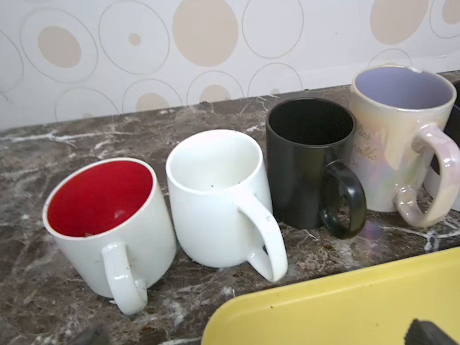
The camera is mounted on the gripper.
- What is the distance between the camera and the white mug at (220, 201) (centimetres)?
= 22.4
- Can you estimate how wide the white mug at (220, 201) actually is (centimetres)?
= 8.3
